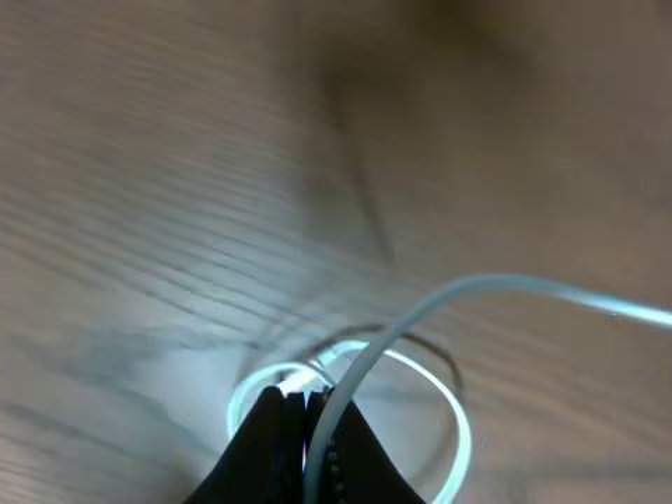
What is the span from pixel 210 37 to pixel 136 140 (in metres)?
0.05

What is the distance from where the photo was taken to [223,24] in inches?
7.14

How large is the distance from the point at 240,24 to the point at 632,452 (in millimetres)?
264

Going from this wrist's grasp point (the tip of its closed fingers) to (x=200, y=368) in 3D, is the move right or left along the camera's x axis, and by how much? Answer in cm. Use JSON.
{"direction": "left", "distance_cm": 5.5}

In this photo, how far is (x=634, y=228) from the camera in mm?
205

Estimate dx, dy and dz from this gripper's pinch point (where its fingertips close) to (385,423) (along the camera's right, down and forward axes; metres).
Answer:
(0.030, 0.047, 0.121)

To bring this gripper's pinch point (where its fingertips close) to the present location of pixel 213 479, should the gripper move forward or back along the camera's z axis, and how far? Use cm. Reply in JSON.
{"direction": "back", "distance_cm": 3.6}

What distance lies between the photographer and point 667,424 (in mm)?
223

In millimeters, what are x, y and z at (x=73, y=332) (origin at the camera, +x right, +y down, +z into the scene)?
(-121, 37, 201)

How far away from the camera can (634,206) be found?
0.20m

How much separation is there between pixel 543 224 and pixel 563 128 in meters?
0.04

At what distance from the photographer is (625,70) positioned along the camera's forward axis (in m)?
0.19

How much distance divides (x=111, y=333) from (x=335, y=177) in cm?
12.4

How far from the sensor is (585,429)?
22.1cm

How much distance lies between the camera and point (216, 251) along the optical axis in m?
0.20

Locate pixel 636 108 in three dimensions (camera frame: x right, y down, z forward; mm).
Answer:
(124, -60, 196)

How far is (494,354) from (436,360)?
0.088 feet

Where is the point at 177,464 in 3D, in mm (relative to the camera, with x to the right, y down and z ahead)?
(-77, 103, 215)

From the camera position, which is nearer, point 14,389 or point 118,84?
point 118,84

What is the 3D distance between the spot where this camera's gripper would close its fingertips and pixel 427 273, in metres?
0.12

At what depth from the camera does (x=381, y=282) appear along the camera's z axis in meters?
0.20

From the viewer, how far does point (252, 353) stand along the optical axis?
20.6cm

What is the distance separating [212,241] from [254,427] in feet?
0.44
